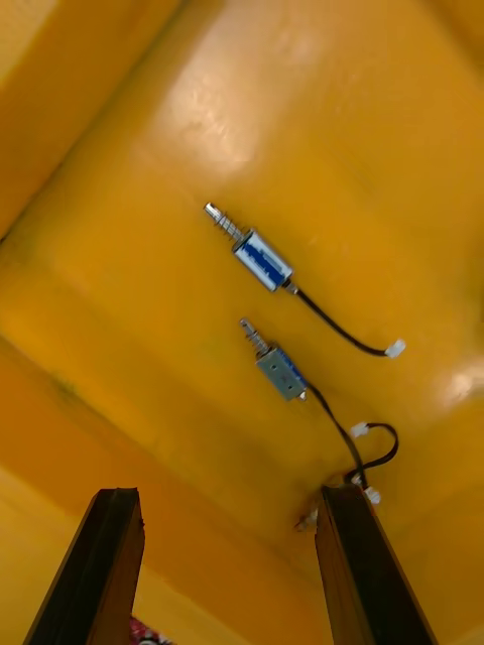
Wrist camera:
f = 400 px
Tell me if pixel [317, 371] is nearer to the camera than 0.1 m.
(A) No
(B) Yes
A
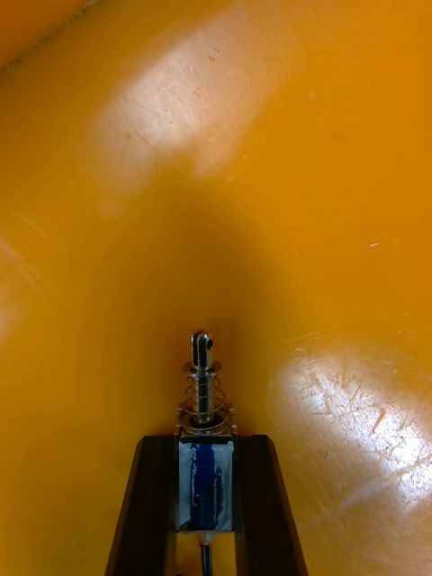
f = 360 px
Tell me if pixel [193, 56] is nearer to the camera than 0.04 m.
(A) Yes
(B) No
B
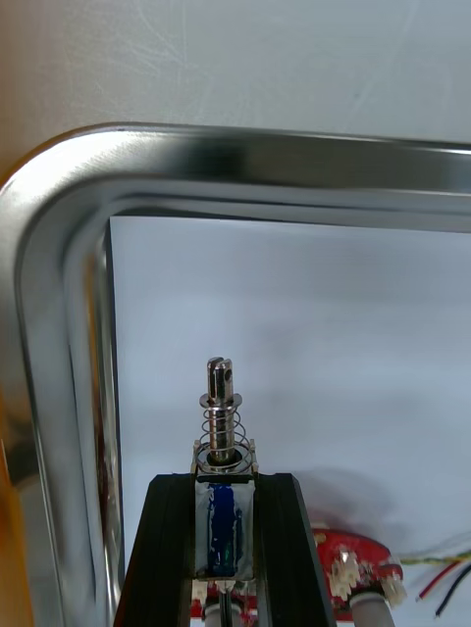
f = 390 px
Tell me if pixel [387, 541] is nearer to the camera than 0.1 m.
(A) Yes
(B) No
B
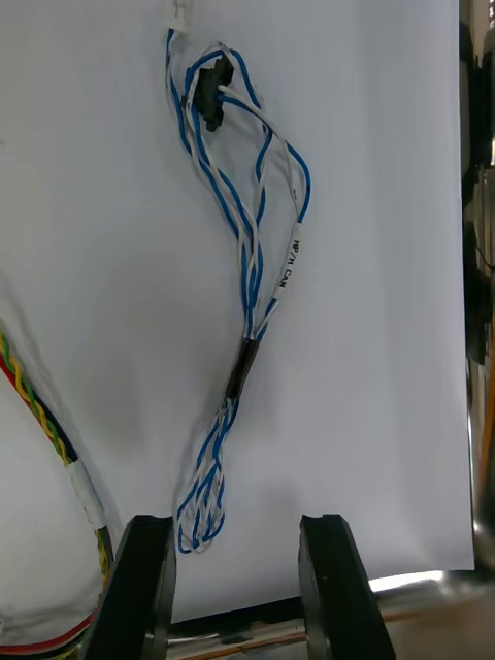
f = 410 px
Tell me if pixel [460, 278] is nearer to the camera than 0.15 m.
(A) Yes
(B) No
A
